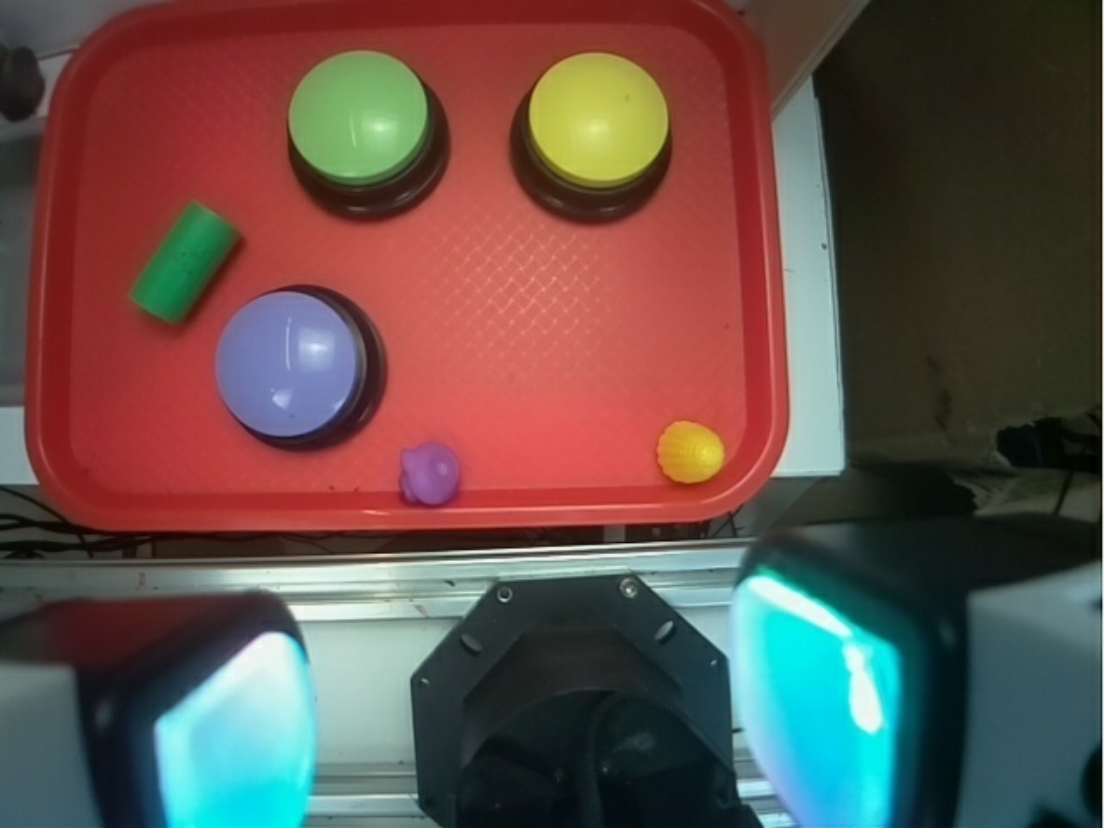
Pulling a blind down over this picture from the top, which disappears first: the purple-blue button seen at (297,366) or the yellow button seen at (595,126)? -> the yellow button
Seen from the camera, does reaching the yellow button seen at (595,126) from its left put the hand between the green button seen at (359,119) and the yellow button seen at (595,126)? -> yes
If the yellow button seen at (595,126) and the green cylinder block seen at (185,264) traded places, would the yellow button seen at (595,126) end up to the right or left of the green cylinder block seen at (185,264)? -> left
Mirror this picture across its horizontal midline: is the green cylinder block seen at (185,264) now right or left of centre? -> left
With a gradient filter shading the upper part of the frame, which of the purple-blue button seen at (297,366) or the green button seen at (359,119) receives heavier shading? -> the green button
